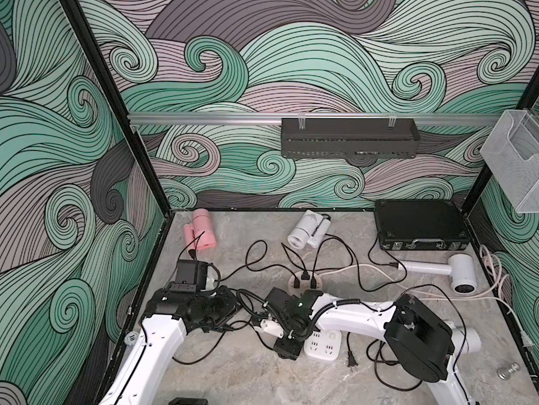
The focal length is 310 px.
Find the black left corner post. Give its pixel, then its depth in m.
(136, 140), 1.015 m
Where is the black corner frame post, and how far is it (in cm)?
(476, 196), 119.2 cm
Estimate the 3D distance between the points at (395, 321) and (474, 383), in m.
0.475
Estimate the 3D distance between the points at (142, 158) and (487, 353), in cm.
122.3
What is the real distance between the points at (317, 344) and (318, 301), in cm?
26.5
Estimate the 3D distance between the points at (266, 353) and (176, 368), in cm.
24.1
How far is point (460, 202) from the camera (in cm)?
125.1
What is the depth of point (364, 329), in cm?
56.2
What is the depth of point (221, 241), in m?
1.142
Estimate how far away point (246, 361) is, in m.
0.865
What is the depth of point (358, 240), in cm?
114.6
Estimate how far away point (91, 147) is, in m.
0.852
